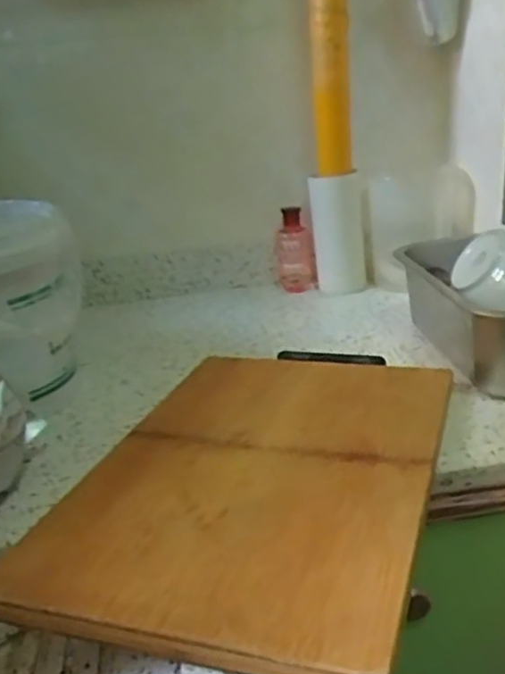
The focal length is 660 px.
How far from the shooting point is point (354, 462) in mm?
535

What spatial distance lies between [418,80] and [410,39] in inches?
2.18

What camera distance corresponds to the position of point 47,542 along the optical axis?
46.8 centimetres

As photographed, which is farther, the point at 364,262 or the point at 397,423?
the point at 364,262

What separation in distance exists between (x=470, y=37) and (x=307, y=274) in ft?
1.267

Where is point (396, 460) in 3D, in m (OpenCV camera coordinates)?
(0.117, 0.100, 0.530)

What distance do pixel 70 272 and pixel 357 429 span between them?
350 mm

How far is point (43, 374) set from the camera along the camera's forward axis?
0.692 meters

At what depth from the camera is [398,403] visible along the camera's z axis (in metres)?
0.626

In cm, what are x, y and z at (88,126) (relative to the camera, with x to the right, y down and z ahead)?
(-25.1, -32.2, 105.1)

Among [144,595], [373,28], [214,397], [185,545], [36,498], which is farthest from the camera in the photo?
[373,28]

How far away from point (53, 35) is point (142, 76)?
16.3 centimetres

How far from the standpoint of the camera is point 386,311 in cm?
92.1

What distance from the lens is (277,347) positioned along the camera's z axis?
0.831 metres

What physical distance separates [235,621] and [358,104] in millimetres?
764

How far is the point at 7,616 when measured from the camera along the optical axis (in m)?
0.426

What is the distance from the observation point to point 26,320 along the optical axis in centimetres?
63.9

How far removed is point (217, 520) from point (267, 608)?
3.75 inches

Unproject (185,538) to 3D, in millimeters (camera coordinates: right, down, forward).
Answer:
(-48, 143, 462)

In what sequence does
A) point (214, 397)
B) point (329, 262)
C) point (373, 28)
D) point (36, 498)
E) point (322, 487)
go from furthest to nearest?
point (329, 262) → point (373, 28) → point (214, 397) → point (36, 498) → point (322, 487)

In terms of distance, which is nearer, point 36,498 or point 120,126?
point 36,498

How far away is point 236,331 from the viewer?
0.889 m

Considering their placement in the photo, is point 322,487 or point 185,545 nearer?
point 185,545
